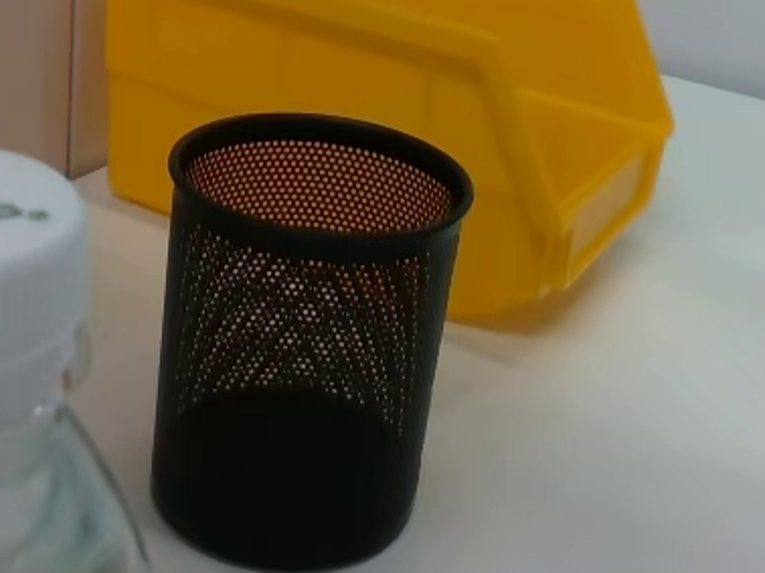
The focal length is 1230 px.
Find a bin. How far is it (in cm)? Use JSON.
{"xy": [312, 27], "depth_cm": 44.7}
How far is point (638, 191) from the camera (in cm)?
52.7
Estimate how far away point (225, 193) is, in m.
0.360
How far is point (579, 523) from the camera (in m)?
0.368
